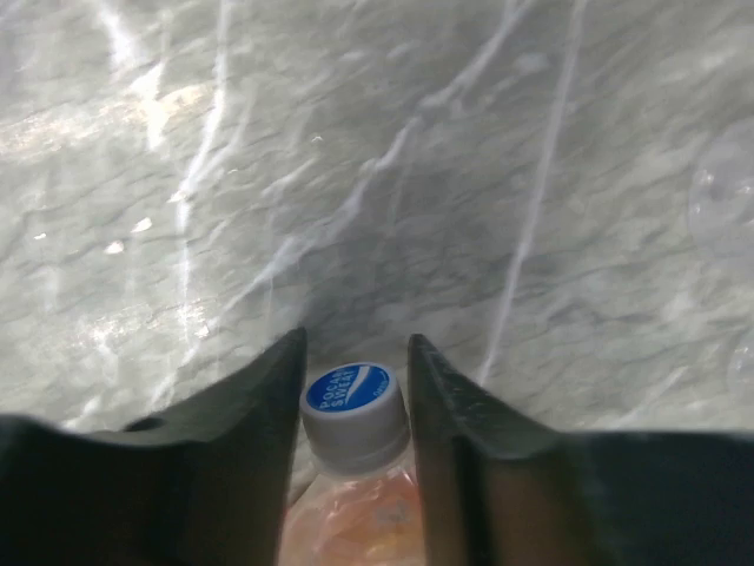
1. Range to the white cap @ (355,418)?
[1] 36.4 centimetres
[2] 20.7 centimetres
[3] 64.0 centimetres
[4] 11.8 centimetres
4
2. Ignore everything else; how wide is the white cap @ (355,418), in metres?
0.027 metres
